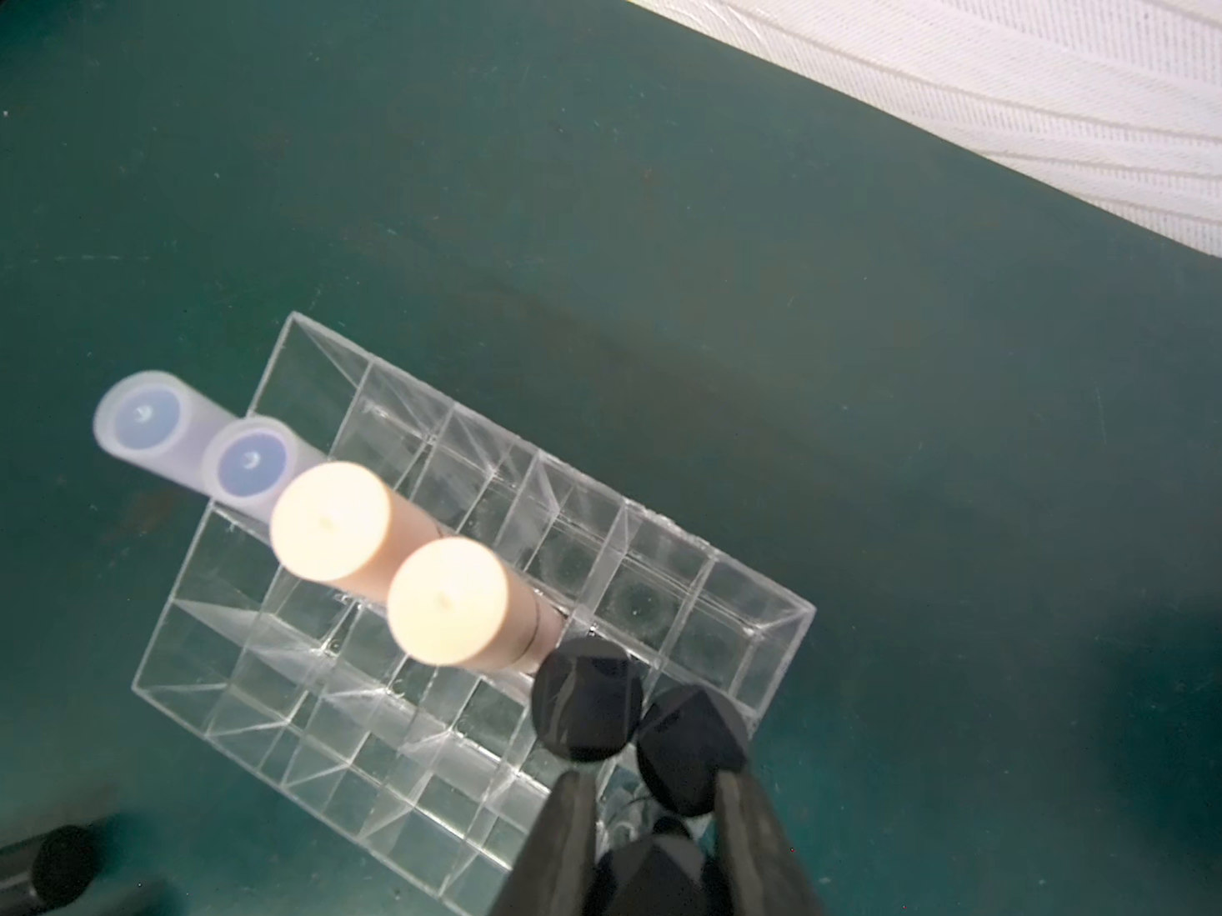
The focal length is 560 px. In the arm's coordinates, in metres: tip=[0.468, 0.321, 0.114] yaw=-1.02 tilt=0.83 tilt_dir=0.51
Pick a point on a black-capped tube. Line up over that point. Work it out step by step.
Black-capped tube: pixel (654, 909)
Going straight down, the gripper lands at: (632, 764)
Error right in the picture ~ 0.000 m
Error up in the picture ~ -0.007 m
Picture right, in the arm's axes = (cos(yaw), sin(yaw)) = (cos(-1.02), sin(-1.02)) = (0.523, -0.852)
Picture up, in the arm's axes = (-sin(yaw), cos(yaw)) = (0.852, 0.523)
Move = error right * picture right + error up * picture up = 0.000 * (0.523, -0.852) + (-0.007) * (0.852, 0.523) = (-0.006, -0.004) m
Goal = tip + move = (0.468, 0.321) + (-0.006, -0.004) = (0.462, 0.317) m
Length of the move = sqrt((-0.006)**2 + (-0.004)**2) = 0.007 m
Lined up before moving (within 0.02 m)? 0.007 < 0.02, so yes
